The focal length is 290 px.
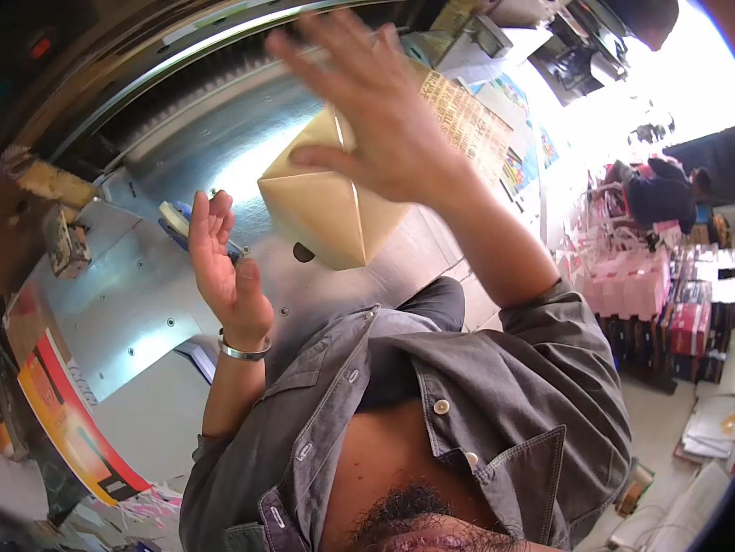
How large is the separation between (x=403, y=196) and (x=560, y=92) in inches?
76.71

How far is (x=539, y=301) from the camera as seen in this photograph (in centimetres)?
26.6

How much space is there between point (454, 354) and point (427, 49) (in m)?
0.670

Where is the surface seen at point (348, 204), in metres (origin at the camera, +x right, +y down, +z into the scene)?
(-0.021, -0.081, 0.318)

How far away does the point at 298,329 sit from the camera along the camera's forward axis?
1.874 ft

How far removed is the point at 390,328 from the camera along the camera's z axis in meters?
0.351

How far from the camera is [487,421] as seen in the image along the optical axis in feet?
0.550

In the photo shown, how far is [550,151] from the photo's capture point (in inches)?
25.59

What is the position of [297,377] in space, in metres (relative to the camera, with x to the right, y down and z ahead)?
(-0.068, 0.101, 0.263)

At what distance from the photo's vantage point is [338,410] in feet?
0.660

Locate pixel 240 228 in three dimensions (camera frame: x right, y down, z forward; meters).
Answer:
(-0.229, -0.088, 0.477)

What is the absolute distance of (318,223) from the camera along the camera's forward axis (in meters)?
0.328

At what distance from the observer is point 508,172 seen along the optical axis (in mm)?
606

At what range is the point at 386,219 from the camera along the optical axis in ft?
1.093
